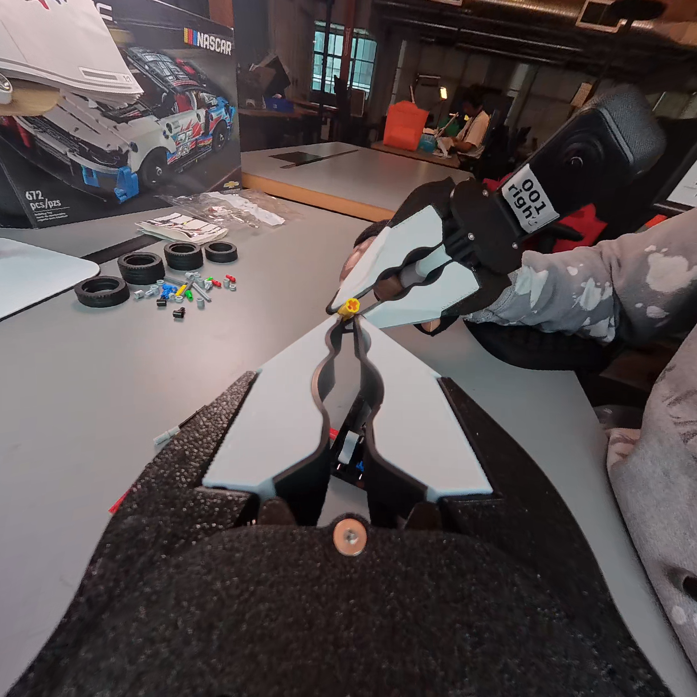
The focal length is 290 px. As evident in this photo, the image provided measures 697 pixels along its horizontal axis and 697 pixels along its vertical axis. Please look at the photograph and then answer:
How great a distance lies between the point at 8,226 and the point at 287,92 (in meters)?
4.76

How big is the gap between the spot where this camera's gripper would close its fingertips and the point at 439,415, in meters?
0.08

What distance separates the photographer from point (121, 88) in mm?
338

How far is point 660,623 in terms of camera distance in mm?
168

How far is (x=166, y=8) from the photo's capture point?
41.3cm

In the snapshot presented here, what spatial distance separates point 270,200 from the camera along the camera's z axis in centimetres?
61.8

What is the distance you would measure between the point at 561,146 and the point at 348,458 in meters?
0.22

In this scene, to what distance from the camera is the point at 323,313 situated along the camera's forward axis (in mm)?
356

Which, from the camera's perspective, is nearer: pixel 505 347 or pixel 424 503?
pixel 424 503

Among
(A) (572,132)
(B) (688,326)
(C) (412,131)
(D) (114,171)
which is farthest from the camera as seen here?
(C) (412,131)

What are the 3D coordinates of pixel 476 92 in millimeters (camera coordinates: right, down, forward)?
(1988, -3961, 4529)

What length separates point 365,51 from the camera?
454.3 centimetres

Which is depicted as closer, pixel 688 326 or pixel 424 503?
pixel 424 503

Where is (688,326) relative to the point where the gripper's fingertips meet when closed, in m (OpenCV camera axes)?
(0.363, -0.009, 0.160)

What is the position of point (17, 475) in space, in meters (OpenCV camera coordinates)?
(-0.194, 0.074, 0.171)

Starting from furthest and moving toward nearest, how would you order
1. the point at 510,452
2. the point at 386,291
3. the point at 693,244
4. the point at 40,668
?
the point at 693,244
the point at 386,291
the point at 510,452
the point at 40,668

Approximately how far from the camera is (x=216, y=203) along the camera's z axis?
54.4 centimetres

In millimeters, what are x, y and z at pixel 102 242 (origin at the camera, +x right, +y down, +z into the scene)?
(-334, -144, 397)

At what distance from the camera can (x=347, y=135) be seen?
3263 mm

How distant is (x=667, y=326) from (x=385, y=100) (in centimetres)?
601.0

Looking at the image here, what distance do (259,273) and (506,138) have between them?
4.14 metres

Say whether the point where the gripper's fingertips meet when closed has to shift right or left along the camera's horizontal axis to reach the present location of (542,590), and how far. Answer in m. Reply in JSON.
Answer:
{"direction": "right", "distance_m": 0.030}

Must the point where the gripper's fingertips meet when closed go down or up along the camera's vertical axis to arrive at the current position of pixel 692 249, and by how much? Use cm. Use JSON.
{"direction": "up", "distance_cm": 7.8}

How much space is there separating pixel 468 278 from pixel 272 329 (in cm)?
20.4

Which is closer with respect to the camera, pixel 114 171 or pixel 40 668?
pixel 40 668

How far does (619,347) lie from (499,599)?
1.545 feet

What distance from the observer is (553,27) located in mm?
4209
